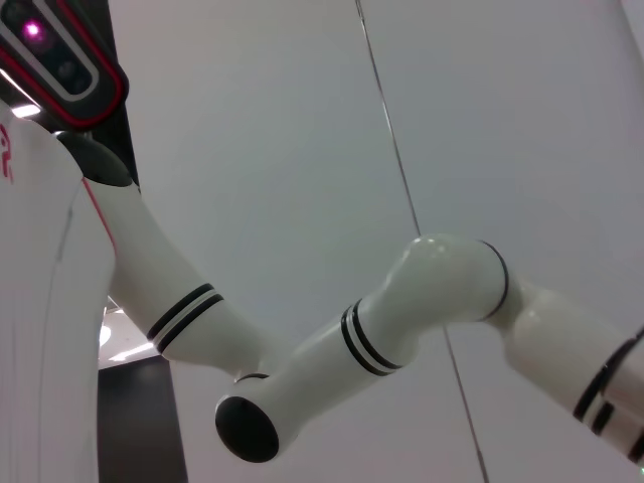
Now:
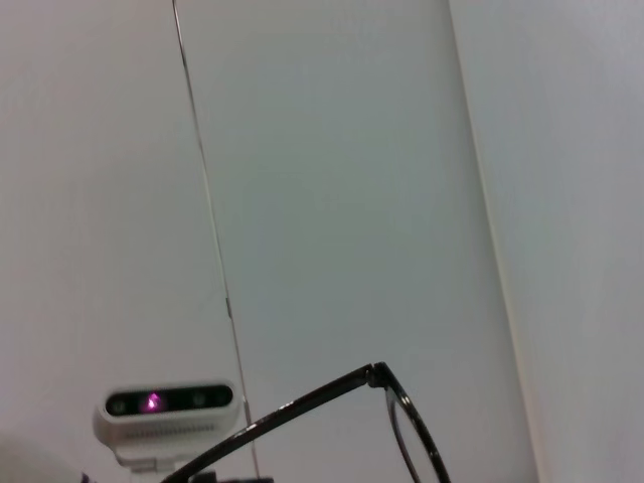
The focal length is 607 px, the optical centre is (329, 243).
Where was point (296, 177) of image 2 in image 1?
[510, 234]
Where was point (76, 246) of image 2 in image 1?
[323, 310]
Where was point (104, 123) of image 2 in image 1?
[338, 206]
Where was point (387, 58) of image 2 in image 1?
[589, 114]
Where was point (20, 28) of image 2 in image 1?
[270, 139]
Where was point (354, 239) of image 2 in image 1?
[576, 289]
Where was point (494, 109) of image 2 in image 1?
out of view
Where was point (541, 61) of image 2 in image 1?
out of view
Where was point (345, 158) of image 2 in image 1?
[557, 212]
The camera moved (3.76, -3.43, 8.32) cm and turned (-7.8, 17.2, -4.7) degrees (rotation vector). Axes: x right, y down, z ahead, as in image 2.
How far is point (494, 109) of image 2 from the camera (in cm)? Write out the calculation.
Same point in image 1: out of view, so can't triangulate
Depth by eye ~ 79.8 cm
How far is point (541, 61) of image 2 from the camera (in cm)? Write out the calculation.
Same point in image 1: out of view, so can't triangulate
Depth by eye ~ 71.0 cm
